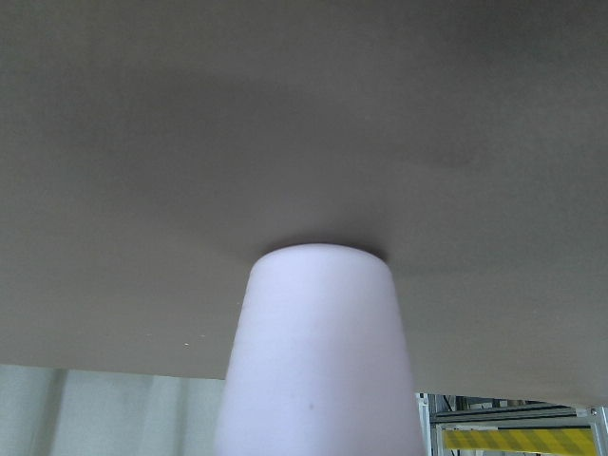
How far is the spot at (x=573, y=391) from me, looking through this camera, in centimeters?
I'd say 53.4 centimeters.
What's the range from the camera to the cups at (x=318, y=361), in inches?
5.2 inches, roughly.
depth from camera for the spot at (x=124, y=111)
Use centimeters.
Around 10.0 centimeters.
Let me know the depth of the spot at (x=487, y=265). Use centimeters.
Depth: 17.6 centimeters.
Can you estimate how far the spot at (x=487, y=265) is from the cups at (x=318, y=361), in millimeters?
Looks like 86 millimeters.
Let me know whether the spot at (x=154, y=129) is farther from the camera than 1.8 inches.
yes
